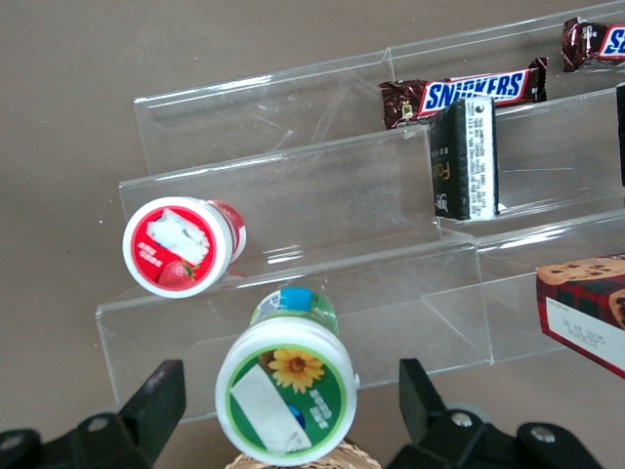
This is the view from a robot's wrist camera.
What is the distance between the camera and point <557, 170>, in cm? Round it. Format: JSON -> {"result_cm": 35}
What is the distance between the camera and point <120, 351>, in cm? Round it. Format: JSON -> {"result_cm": 22}
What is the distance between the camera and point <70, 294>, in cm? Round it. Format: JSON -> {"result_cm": 37}
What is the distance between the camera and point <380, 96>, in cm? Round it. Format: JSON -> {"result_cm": 36}
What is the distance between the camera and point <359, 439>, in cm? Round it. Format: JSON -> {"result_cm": 39}
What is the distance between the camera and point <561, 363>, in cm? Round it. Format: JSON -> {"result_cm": 38}
